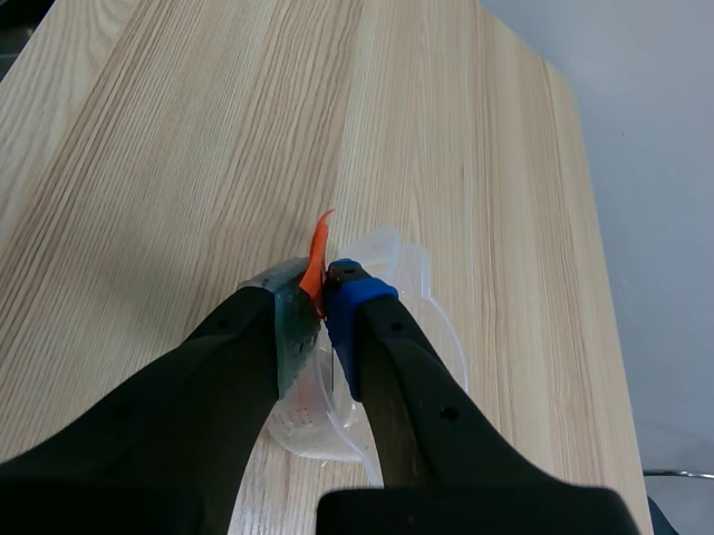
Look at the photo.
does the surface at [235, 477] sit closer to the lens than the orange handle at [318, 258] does Yes.
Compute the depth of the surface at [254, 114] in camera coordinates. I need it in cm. 31.7
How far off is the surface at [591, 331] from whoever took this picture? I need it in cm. 48.5
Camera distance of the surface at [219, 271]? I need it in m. 0.264
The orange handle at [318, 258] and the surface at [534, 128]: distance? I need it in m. 0.532
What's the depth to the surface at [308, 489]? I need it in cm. 25.0
